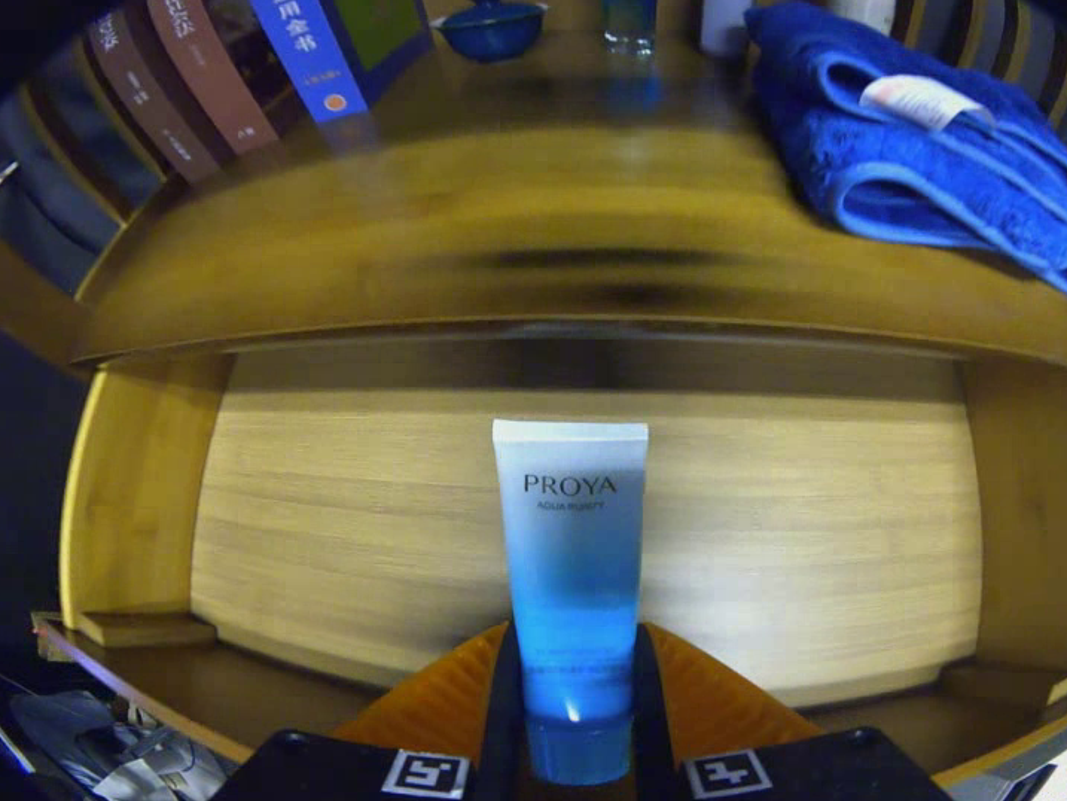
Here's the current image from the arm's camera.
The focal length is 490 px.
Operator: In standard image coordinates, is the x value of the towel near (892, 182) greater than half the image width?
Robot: yes
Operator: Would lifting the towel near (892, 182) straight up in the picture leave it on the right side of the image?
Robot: yes
